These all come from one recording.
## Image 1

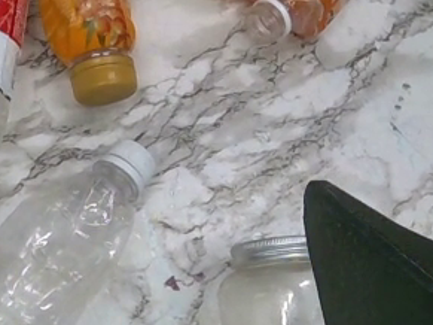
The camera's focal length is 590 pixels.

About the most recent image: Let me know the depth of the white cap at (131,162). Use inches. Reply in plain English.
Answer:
Relative to the camera, the white cap at (131,162) sits at a depth of 13.3 inches.
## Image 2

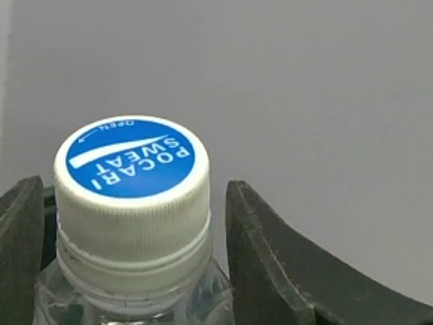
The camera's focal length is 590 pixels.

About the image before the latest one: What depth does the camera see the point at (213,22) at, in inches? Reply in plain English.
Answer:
In camera coordinates, the point at (213,22) has a depth of 16.3 inches.
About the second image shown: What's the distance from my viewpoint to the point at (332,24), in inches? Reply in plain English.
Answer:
The camera is separated from the point at (332,24) by 18.9 inches.
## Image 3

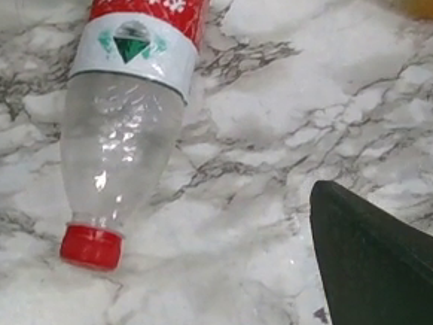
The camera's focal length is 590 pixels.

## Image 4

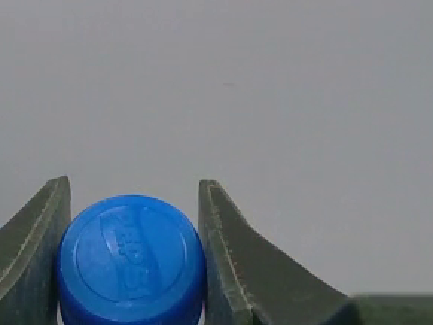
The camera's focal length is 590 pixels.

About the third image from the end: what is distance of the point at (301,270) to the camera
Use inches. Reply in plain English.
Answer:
The estimated depth of the point at (301,270) from the camera is 3.6 inches.
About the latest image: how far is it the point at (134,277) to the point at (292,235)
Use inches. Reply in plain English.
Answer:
The vector from the point at (134,277) to the point at (292,235) has a length of 22.7 inches.
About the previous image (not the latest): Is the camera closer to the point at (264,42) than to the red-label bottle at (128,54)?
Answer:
No.
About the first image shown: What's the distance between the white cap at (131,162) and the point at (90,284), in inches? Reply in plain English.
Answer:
The 3D distance between the white cap at (131,162) and the point at (90,284) comes to 2.9 inches.
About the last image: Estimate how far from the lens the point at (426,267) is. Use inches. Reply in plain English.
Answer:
The photo places the point at (426,267) at a depth of 29.2 inches.
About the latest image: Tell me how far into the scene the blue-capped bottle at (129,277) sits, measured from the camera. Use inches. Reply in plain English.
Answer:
From where the picture was taken, the blue-capped bottle at (129,277) is about 4.8 inches away.
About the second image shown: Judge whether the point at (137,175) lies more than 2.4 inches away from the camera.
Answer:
Yes.
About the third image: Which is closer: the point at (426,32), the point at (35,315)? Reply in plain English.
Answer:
Of the point at (426,32) and the point at (35,315), nearest the camera position is the point at (35,315).
